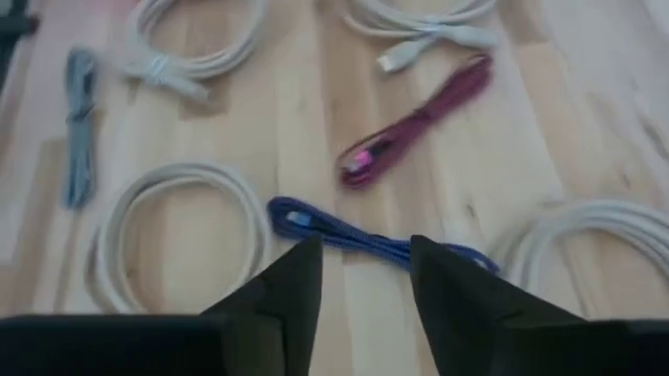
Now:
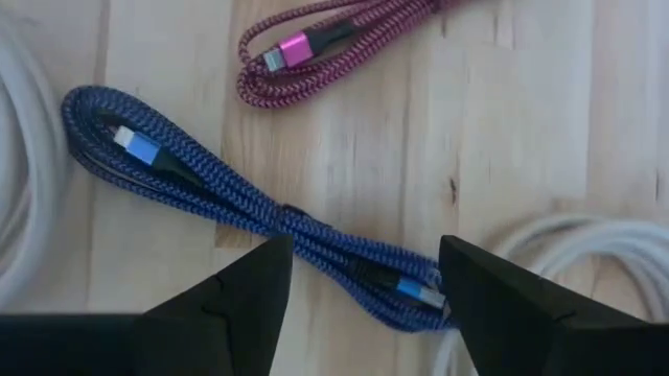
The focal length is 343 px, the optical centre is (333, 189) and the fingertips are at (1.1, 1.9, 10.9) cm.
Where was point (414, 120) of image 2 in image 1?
[436, 179]
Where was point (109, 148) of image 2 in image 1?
[288, 223]
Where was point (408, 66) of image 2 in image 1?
[425, 153]
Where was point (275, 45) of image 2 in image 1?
[354, 158]
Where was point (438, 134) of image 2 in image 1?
[452, 183]
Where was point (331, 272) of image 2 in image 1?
[407, 262]
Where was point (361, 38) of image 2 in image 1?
[394, 145]
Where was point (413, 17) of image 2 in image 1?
[418, 129]
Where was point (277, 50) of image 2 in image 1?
[354, 160]
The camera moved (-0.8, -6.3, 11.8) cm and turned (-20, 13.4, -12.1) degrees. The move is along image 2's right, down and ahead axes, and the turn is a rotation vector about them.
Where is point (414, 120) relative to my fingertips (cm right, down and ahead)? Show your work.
Match in image 1: (436, 179)
Lens distortion: small
Without the rotation = (436, 179) rotated by (20, -13.4, 12.1) degrees = (369, 71)
Parallax in y = 71 - 120 = -49 px
Pixels from centre = 71 - 189 = -118 px
Depth = (focal length * move down - pixels from centre * move ahead) / parallax = (343 * (-6.3) - (-118) * 11.8) / (-49) = (-2160.9 - (-1392.4)) / (-49) = -768.5 / (-49) = 15.7 cm
Right of the camera = (x - centre x) * depth / focal length = (414 - 333) * 15.7 / 343 = 3.7 cm
Down from the camera = (y - centre y) * depth / focal length = (120 - 189) * 15.7 / 343 = -3.2 cm
Offset = (right, down, depth) - fingertips = (3.7, -3.2, 15.7) - (1.1, 1.9, 10.9) = (2.6, -5.1, 4.8) cm
Would the fingertips close on that exact spot? no
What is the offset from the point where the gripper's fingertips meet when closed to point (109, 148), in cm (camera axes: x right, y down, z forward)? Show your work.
Match in image 1: (288, 223)
Lens distortion: small
Without the rotation = (288, 223) rotated by (20, -13.4, 12.1) degrees = (206, 79)
Parallax in x = 206 - 109 = 97 px
Pixels from centre = 206 - 333 = -127 px
Depth = (focal length * move right - pixels from centre * move ahead) / parallax = (343 * (-0.8) - (-127) * 11.8) / 97 = (-274.4 - (-1498.6)) / 97 = 1224.2 / 97 = 12.6 cm
Right of the camera = (x - centre x) * depth / focal length = (109 - 333) * 12.6 / 343 = -8.2 cm
Down from the camera = (y - centre y) * depth / focal length = (148 - 189) * 12.6 / 343 = -1.5 cm
Offset = (right, down, depth) - fingertips = (-8.2, -1.5, 12.6) - (1.1, 1.9, 10.9) = (-9.3, -3.4, 1.7) cm
Would the fingertips close on that exact spot? no
